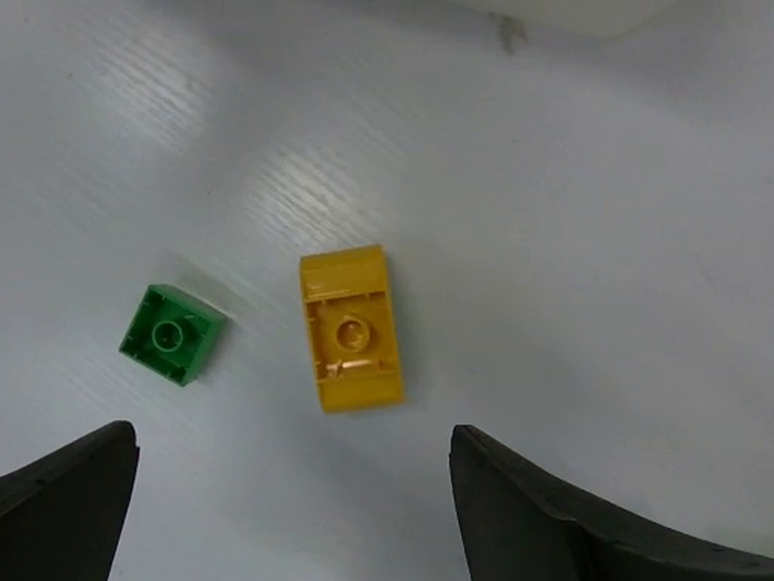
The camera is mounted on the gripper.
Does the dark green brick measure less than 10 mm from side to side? no
